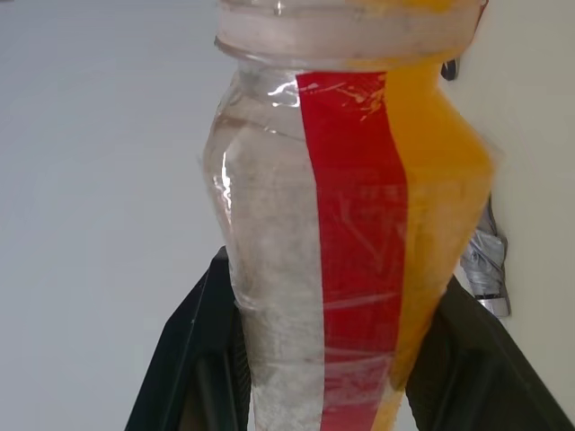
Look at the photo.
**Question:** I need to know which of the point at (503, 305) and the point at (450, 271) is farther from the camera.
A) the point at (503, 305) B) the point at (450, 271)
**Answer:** A) the point at (503, 305)

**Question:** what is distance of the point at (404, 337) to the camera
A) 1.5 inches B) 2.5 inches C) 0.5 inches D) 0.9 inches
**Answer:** B) 2.5 inches

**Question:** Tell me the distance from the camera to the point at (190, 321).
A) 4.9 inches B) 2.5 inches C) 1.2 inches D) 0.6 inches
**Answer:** B) 2.5 inches

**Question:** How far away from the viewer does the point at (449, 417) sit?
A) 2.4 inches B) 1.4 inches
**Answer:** A) 2.4 inches

